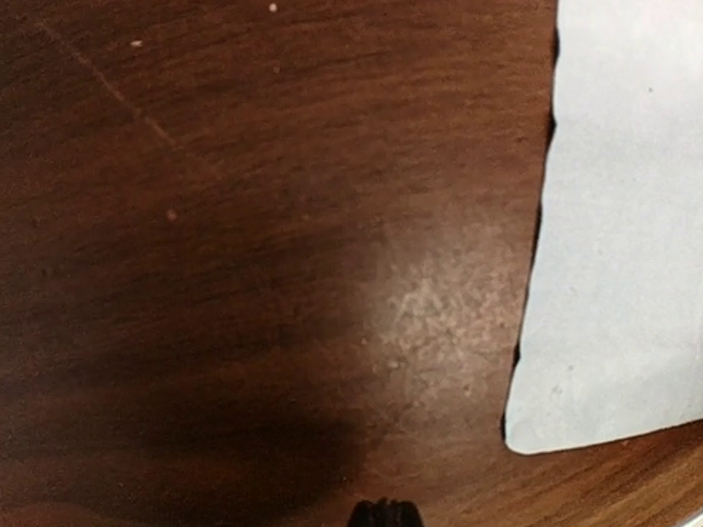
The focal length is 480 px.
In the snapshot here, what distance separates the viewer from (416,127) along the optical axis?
0.09 m

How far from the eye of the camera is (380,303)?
0.326ft

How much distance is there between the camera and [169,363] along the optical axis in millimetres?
94

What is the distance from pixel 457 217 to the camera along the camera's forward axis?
9.8 centimetres

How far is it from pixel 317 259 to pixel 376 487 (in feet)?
0.19

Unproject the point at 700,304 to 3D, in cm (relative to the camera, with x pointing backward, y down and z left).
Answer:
(-11.6, 1.2, -10.3)

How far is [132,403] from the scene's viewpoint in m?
0.10

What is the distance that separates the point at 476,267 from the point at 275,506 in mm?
74

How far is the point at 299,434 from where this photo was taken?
102mm

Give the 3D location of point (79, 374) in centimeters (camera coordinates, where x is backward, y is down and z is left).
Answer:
(-9.1, 2.4, 5.9)

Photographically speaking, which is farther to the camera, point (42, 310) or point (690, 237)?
point (690, 237)

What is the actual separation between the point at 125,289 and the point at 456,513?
3.91 inches

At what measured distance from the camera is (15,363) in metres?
0.09

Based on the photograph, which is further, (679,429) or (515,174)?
(679,429)

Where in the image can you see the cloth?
(675, 203)

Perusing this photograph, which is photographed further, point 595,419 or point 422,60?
point 595,419

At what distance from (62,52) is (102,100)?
0.047 ft

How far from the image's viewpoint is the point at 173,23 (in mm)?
81
